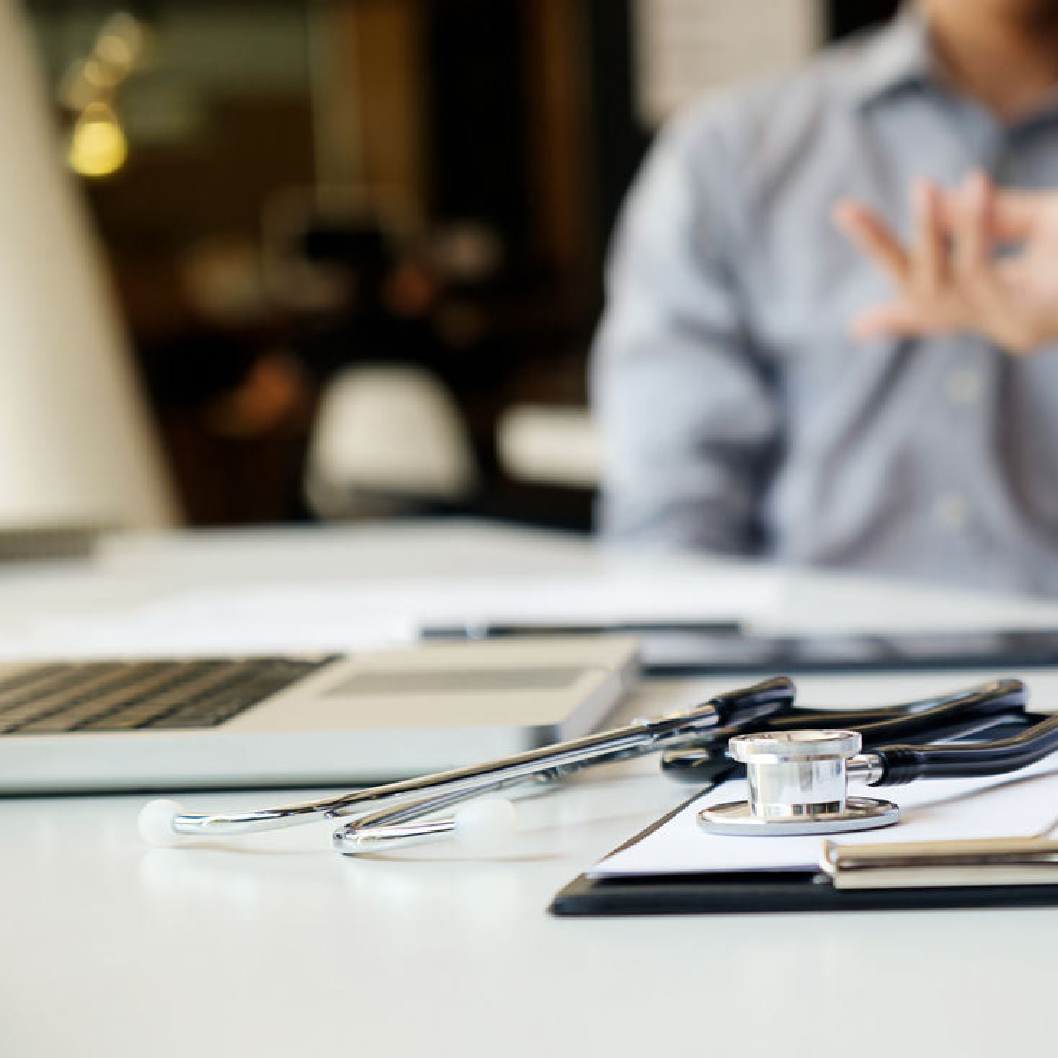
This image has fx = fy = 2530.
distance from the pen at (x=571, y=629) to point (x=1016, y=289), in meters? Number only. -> 0.393
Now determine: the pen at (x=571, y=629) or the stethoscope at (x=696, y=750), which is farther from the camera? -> pen
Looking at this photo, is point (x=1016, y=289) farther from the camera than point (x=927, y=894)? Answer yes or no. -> yes
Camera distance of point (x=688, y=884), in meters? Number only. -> 0.546
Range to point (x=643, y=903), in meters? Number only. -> 0.542
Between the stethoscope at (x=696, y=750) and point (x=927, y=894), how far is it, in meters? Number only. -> 0.103
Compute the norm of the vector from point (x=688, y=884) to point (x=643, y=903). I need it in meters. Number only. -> 0.011
